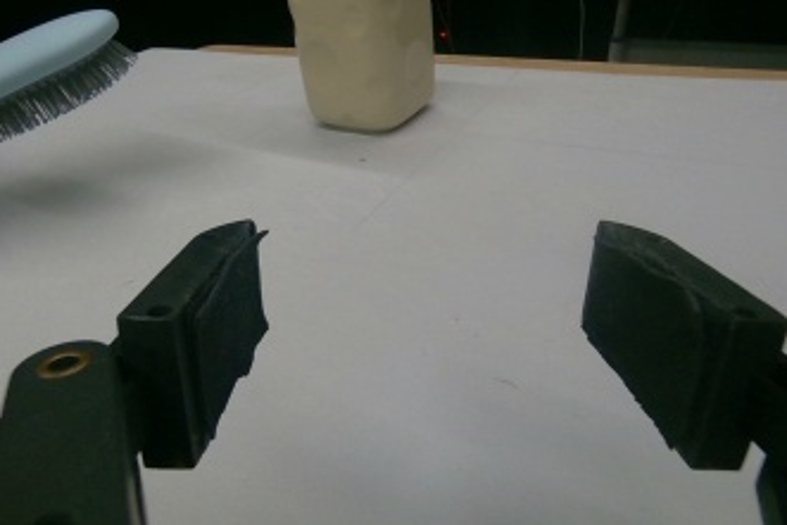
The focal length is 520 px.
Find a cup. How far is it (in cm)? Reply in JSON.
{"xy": [360, 1], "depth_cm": 31.8}
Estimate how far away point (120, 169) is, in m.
0.374
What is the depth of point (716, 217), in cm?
24.7
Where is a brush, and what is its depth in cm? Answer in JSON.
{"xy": [36, 74], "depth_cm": 28.0}
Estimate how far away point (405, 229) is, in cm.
26.7
